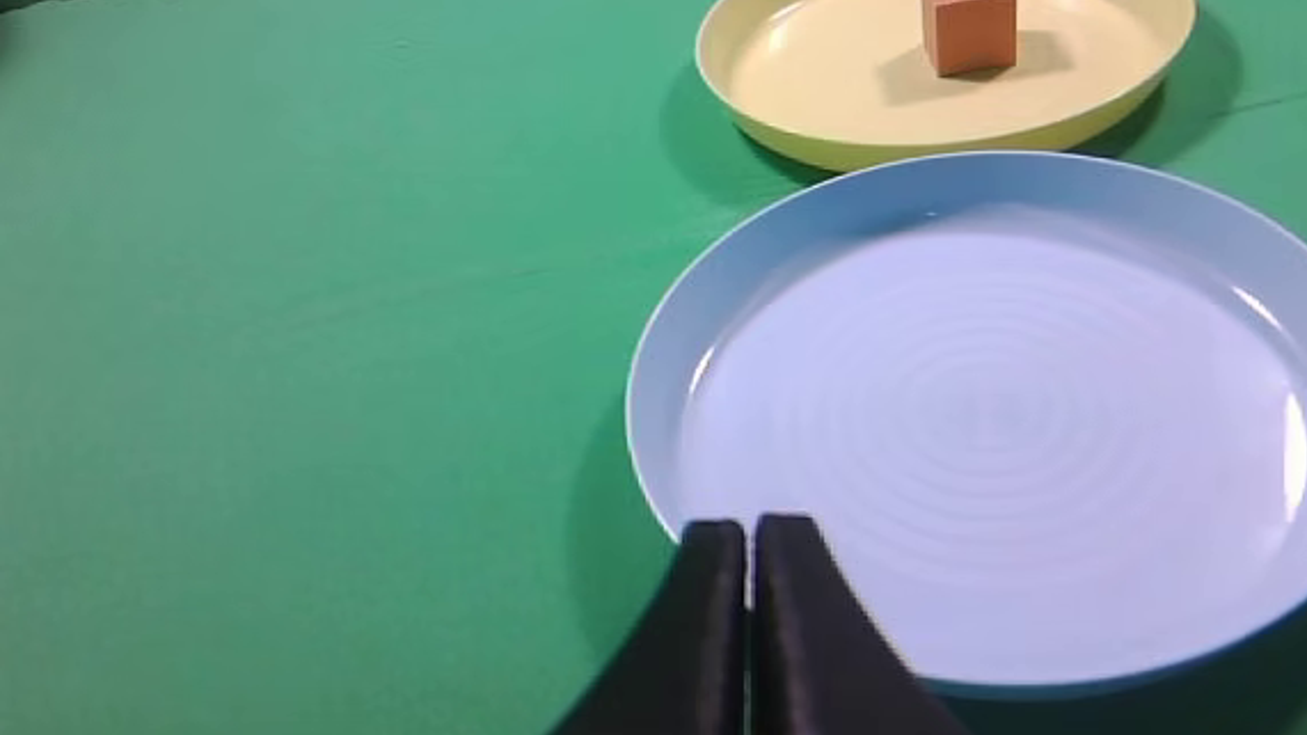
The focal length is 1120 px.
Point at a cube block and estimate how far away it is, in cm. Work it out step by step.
Location: (967, 17)
Opposite edges: (924, 21), (1015, 16)
Apparent span = √((1015 − 924)² + (21 − 16)²) = 91 px
Real span ≈ 3.6 cm
Distance from the camera = focal length × real span / apparent span = 1120 × 3.6 / 91 = 44.3 cm
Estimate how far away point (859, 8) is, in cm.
51.8
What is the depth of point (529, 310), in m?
0.391
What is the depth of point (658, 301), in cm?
38.0
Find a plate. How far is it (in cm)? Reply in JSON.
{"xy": [802, 53], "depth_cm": 49.5}
